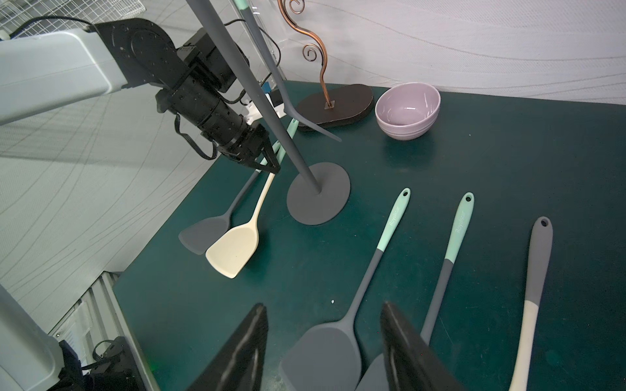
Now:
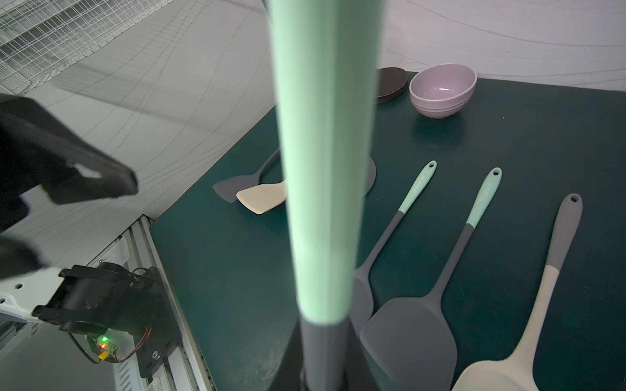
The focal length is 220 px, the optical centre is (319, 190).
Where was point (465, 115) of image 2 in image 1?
[433, 133]
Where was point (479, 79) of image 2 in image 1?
[443, 95]
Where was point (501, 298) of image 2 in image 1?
[487, 340]
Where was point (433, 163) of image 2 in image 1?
[407, 191]
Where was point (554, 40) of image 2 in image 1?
[509, 55]
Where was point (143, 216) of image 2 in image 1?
[104, 273]
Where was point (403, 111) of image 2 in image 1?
[371, 131]
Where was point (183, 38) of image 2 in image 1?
hidden
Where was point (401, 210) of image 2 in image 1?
[380, 248]
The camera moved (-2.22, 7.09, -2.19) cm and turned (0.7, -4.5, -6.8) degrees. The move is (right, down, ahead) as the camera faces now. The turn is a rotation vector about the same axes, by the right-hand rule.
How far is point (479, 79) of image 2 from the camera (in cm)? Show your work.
Match in image 1: (443, 95)
Lens distortion: small, but non-square pixels can throw off triangulation
Estimated depth ≈ 49.5 cm
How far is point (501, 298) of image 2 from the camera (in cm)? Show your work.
Match in image 1: (487, 340)
Lens distortion: small, but non-square pixels can throw off triangulation
Estimated depth ≈ 26.5 cm
